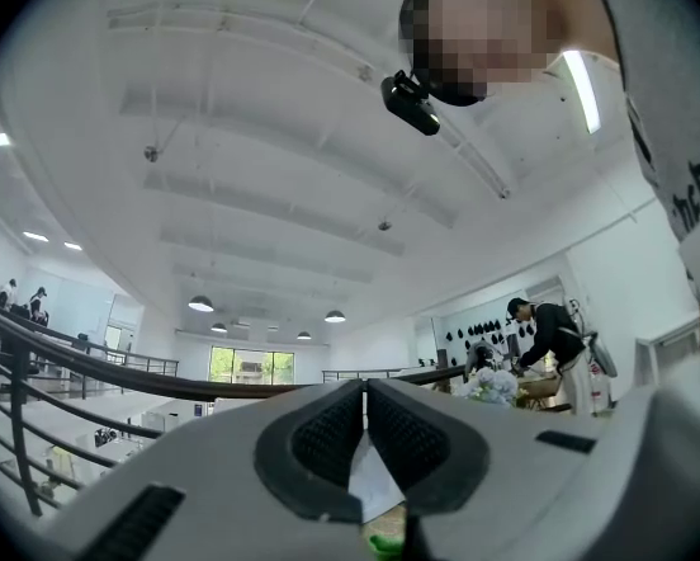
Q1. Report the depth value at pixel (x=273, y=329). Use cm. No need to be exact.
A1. Relative to the camera, pixel (x=273, y=329) sits at a depth of 638 centimeters.

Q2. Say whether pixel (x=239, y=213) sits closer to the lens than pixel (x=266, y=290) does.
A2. yep

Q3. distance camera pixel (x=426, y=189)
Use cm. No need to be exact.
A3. The range from the camera to pixel (x=426, y=189) is 290 centimeters.

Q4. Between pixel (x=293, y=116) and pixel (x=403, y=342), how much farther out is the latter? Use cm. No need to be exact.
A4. Pixel (x=403, y=342) is farther from the camera than pixel (x=293, y=116) by 267 centimeters.

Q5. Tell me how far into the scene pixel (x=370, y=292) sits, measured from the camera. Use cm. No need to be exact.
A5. Looking through the camera, pixel (x=370, y=292) is about 534 centimeters away.

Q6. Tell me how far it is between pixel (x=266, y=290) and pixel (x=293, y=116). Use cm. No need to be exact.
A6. Going straight from pixel (x=266, y=290) to pixel (x=293, y=116) covers 435 centimeters.

